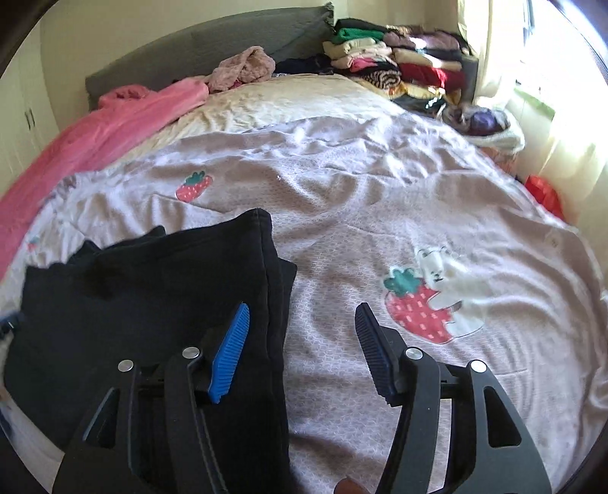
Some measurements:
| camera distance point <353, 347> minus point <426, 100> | -0.943 metres |
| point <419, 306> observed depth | 0.158 metres |
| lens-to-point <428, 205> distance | 0.219 metres |
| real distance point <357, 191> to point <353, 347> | 0.160 metres |
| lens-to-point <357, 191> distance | 0.238 metres |
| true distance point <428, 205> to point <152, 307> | 0.278 metres |
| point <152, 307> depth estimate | 0.154 metres |
